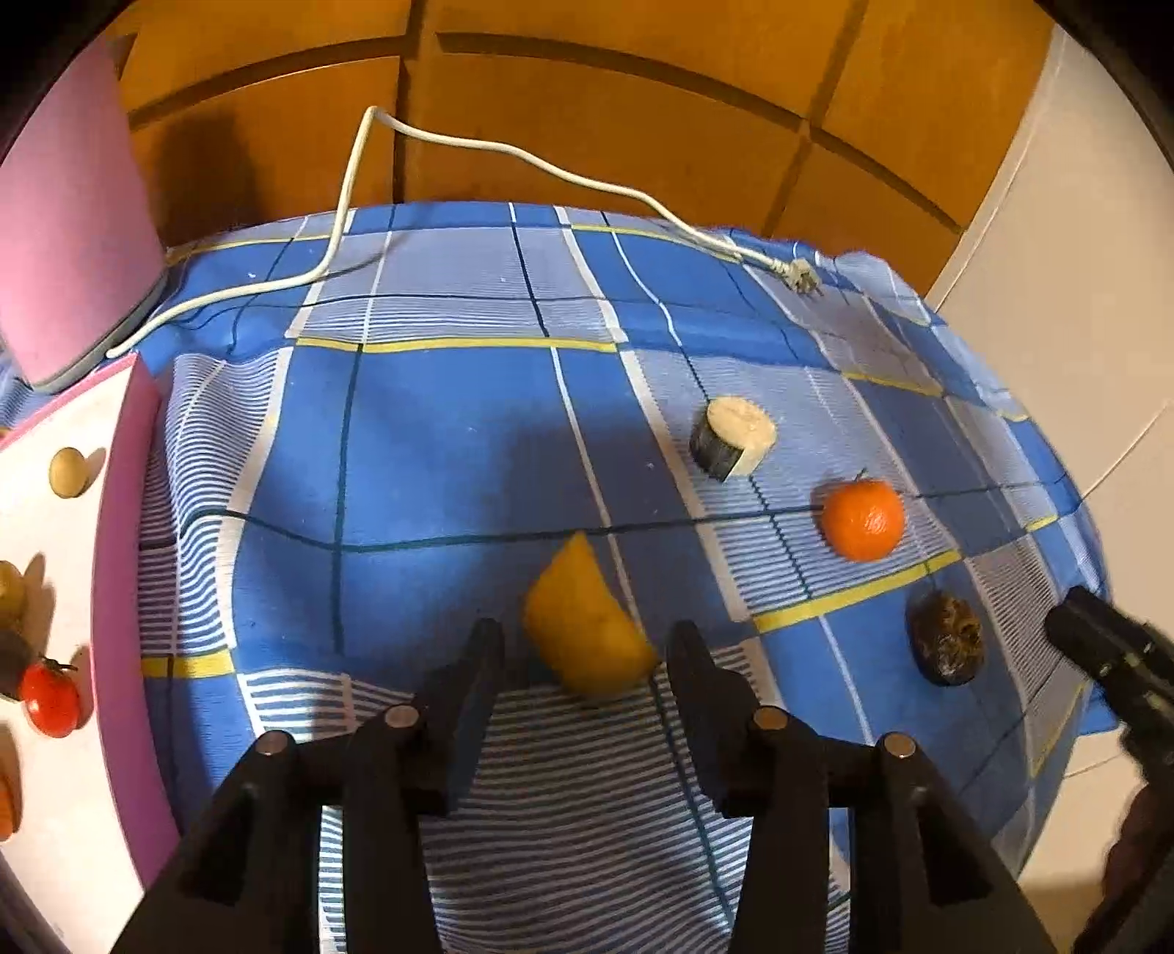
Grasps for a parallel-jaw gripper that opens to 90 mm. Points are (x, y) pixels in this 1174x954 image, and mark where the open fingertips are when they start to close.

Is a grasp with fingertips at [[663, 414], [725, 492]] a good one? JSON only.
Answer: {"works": false, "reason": "slips"}

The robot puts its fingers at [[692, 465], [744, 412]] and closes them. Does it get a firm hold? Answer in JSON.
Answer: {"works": true}

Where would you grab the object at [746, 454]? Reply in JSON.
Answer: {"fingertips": [[679, 407], [779, 477]]}

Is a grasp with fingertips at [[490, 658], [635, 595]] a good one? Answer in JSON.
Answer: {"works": true}

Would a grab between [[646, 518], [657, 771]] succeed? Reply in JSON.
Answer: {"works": false, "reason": "slips"}

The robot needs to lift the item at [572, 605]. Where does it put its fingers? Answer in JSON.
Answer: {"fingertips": [[502, 670], [635, 602]]}

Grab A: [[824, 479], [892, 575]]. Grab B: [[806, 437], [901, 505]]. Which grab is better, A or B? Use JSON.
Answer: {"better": "A", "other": "misses"}

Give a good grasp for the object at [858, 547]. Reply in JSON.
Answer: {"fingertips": [[814, 481], [889, 583]]}

